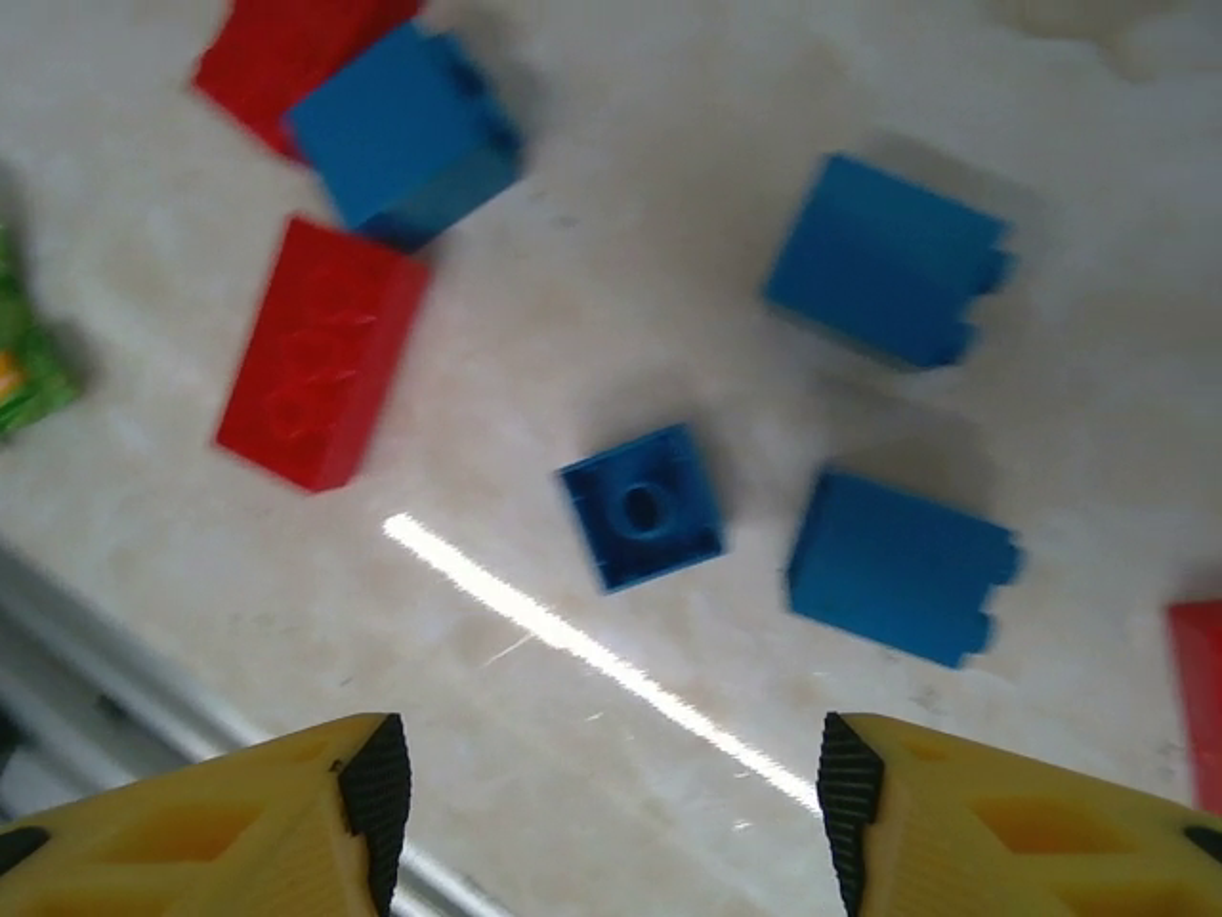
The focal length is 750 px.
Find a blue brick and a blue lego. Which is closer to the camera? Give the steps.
Blue brick: pixel (642, 495), depth: about 17.6 cm
Blue lego: pixel (888, 258), depth: about 15.0 cm
Compare the depths: 15.0 < 17.6
Answer: blue lego
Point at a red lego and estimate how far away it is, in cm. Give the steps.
Location: (340, 300)
Opposite edges: (275, 473), (364, 239)
Span in the image = sqrt((364 - 275)^2 + (473 - 239)^2) = 250 px
Physical span: about 6.3 cm
Distance from the camera = focal length * physical span / span in the image = 750 * 6.3 / 250 = 18.9 cm
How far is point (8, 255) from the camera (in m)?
0.223
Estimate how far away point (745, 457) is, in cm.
19.0
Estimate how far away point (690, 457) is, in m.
0.169
